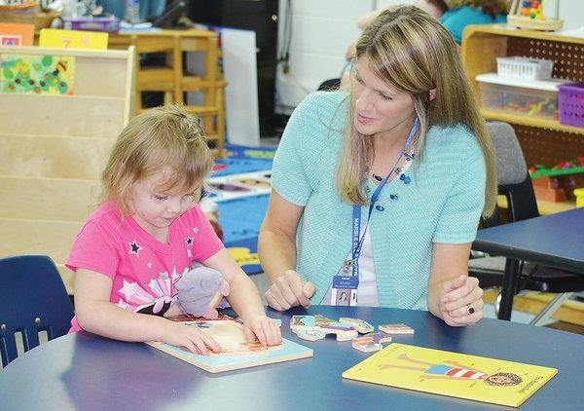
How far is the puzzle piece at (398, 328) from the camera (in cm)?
185.8
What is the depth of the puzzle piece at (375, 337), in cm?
181.3
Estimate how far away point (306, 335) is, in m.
1.803
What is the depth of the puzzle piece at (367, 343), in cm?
176.8
